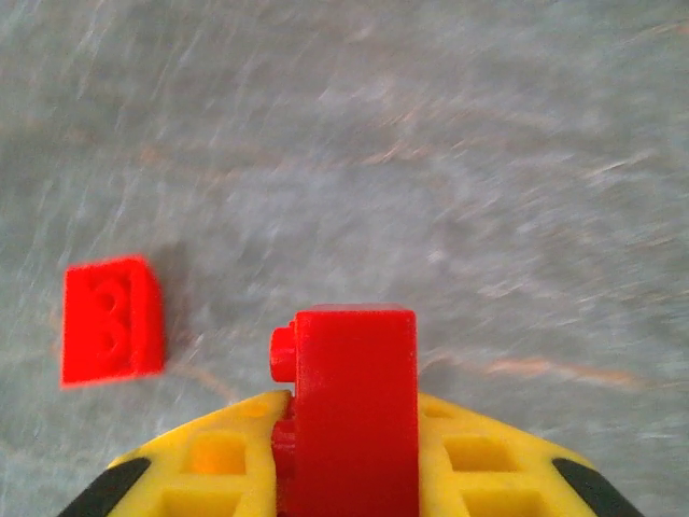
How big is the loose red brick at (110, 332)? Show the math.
Physical size: about 4.8 cm
Edge pixels: (104, 261), (115, 380)
Size in the image = sqrt((115 - 104)^2 + (380 - 261)^2) = 120 px
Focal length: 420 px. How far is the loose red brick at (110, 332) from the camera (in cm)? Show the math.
Distance from the camera = focal length * physical size / size in the image = 420 * 4.8 / 120 = 16.8 cm
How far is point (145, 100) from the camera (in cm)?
21.7
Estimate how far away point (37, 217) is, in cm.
20.7
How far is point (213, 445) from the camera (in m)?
0.068
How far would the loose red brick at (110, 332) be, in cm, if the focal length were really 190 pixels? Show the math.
Distance from the camera = focal length * physical size / size in the image = 190 * 4.8 / 120 = 7.6 cm
